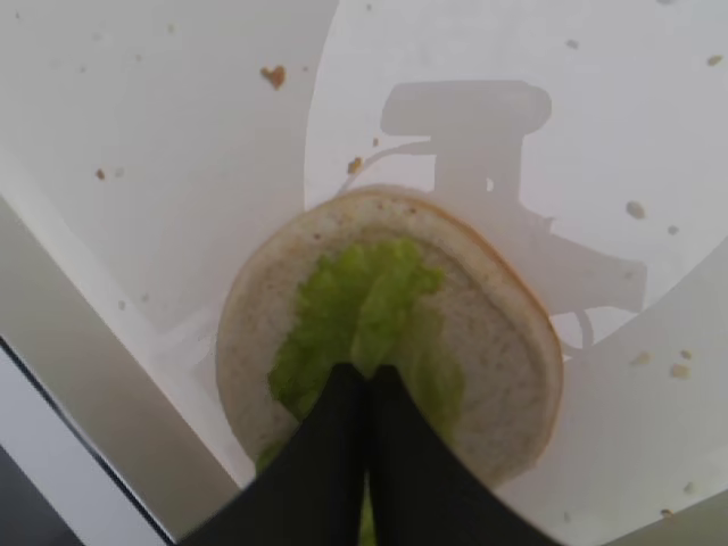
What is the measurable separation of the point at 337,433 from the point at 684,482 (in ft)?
0.373

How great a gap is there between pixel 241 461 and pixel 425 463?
0.367ft

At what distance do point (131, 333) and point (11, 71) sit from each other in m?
0.080

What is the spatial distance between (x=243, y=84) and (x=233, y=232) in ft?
0.129

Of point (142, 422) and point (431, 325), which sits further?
point (142, 422)

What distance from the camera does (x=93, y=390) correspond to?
159 mm

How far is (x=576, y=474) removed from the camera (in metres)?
0.155

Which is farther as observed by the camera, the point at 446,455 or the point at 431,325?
the point at 431,325

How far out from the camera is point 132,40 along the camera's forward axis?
0.478 ft

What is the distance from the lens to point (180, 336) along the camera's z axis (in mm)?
166

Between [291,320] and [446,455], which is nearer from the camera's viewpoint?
[446,455]

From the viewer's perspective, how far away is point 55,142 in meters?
0.157

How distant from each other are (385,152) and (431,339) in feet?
0.159

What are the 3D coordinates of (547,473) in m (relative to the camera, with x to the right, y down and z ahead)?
(0.050, 0.061, 0.156)

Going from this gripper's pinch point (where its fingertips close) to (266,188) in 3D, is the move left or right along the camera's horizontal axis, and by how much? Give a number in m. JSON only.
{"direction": "left", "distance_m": 0.027}

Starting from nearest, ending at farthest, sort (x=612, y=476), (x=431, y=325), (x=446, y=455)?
(x=446, y=455)
(x=431, y=325)
(x=612, y=476)

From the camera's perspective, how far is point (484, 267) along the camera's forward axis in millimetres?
131

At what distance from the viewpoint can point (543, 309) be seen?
0.456 ft

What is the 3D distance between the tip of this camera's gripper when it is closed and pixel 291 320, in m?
0.035

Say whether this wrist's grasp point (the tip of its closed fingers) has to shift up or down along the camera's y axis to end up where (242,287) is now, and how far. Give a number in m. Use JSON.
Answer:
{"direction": "up", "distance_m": 0.025}

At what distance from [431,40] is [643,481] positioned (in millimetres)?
129

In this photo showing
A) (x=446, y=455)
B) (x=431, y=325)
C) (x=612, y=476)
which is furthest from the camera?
(x=612, y=476)

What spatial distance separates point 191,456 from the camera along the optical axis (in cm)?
17.1

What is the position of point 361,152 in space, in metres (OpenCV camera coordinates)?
(-0.002, -0.026, 0.143)

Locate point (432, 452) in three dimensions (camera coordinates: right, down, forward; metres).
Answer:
(0.010, 0.029, 0.083)

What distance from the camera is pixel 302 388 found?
0.475 feet

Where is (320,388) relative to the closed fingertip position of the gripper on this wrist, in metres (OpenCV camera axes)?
(-0.012, 0.001, 0.023)
